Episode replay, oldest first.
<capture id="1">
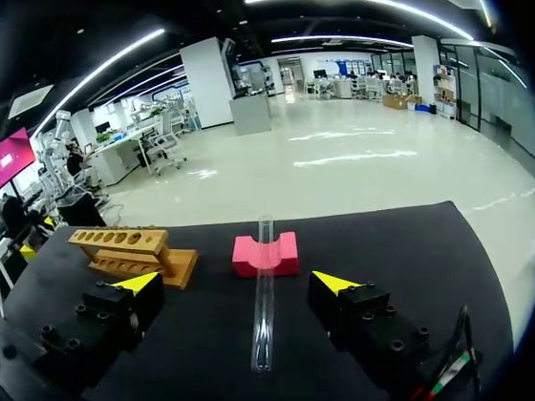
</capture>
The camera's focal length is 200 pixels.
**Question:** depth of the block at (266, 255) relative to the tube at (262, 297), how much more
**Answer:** 0.04 meters

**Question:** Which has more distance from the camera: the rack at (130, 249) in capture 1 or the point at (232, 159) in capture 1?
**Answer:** The point at (232, 159) in capture 1

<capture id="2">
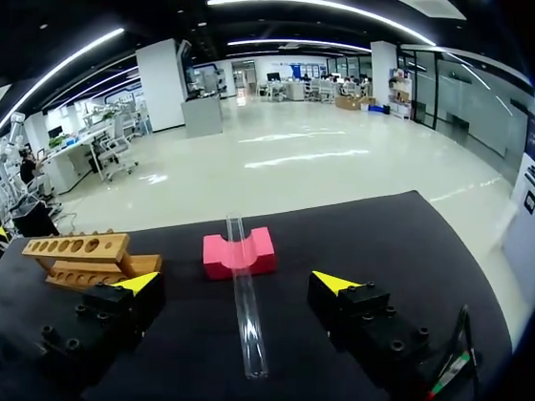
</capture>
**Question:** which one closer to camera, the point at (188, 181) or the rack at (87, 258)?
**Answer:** The rack at (87, 258)

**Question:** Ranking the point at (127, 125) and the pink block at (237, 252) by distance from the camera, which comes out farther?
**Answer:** The point at (127, 125)

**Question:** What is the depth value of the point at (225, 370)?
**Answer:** 0.13 meters

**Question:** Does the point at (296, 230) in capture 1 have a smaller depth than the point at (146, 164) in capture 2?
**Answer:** Yep

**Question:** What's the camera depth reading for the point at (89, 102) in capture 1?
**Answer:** 3.99 meters

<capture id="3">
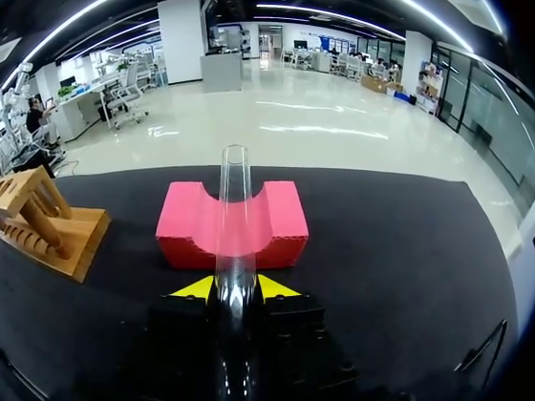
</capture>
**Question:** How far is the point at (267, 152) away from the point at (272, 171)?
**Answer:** 1.64 meters

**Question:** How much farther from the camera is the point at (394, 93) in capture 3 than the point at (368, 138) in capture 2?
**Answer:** 1.07 meters

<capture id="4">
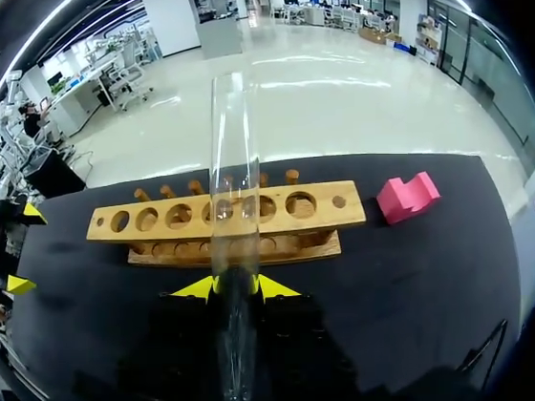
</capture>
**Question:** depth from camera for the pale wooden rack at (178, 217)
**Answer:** 0.15 meters

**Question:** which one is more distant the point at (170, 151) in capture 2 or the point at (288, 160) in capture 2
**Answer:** The point at (170, 151) in capture 2

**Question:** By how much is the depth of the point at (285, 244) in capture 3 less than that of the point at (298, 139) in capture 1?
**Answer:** 3.05 meters

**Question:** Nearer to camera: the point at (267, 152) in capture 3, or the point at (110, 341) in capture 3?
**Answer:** The point at (110, 341) in capture 3

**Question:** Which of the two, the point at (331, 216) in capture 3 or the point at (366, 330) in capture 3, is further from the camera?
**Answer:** The point at (331, 216) in capture 3

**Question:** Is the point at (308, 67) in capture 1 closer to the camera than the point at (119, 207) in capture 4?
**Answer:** Nope

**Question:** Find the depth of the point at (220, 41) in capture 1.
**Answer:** 3.74 meters

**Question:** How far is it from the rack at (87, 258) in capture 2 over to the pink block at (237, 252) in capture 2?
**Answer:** 0.18 meters

